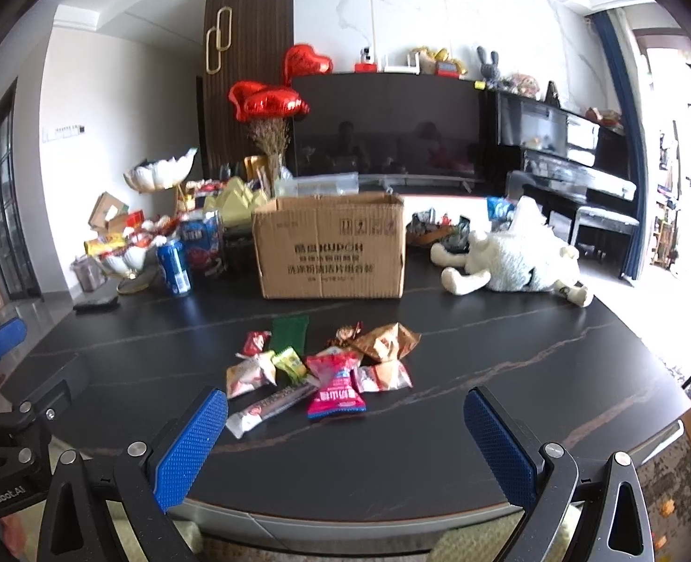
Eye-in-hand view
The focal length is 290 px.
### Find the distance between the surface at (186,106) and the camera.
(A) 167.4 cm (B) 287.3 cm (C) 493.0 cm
B

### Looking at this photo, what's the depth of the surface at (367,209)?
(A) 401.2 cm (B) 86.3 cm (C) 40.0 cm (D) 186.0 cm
C

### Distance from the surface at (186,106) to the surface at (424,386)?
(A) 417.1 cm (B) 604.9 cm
A

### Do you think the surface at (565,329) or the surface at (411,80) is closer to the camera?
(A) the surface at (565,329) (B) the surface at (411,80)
A

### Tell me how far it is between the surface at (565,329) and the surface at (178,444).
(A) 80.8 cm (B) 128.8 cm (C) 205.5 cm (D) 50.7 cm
D

